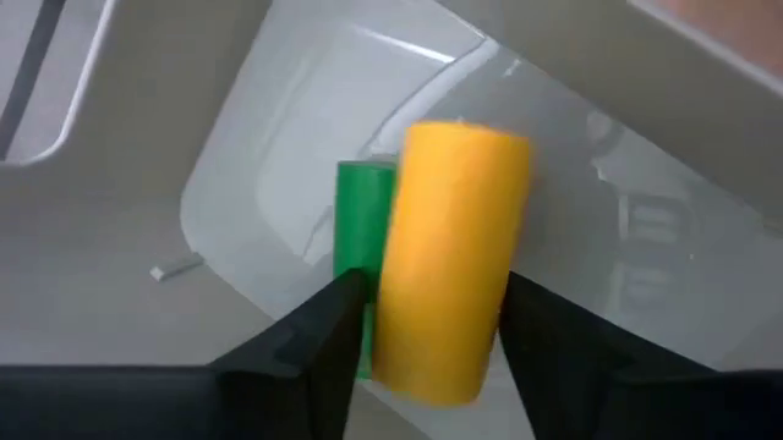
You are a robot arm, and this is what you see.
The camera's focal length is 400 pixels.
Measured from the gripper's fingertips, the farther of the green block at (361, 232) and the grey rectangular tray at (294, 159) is the grey rectangular tray.
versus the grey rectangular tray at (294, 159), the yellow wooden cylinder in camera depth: closer
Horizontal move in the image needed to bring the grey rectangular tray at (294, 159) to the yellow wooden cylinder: right.
